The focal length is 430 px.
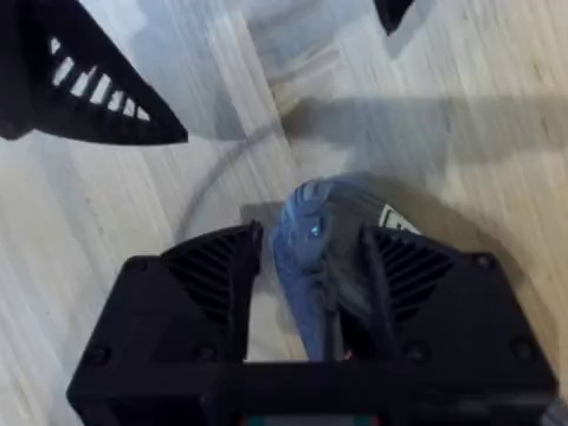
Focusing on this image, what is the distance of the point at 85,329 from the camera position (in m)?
0.313

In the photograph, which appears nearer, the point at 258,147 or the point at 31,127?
the point at 31,127

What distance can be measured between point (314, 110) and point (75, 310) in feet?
0.707

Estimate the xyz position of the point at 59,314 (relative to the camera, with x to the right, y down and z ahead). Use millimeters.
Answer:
(-157, 71, 314)

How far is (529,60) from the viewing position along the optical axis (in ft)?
0.768

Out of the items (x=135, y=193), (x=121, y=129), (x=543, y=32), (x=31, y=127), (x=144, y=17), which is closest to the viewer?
(x=31, y=127)

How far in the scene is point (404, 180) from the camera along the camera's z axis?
0.846 feet

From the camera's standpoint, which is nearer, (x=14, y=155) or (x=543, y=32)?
(x=543, y=32)

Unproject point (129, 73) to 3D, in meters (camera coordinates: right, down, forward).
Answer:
(-0.059, -0.054, 0.169)

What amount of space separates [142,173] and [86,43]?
13.7 cm

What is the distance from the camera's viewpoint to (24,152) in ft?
0.963

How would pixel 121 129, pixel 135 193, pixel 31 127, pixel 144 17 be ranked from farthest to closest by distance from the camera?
pixel 135 193
pixel 144 17
pixel 121 129
pixel 31 127

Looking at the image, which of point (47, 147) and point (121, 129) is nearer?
point (121, 129)

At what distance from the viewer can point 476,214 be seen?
0.255 m

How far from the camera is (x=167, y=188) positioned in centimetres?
28.3

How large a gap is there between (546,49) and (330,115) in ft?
0.409

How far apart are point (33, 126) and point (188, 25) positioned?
0.136 meters

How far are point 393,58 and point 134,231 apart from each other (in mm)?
197

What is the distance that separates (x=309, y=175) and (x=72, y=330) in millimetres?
202

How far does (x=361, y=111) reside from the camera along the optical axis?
254mm

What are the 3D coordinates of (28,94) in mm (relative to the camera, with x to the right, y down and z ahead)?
(-83, -39, 146)

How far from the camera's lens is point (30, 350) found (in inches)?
12.77

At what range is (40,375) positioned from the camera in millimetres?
327
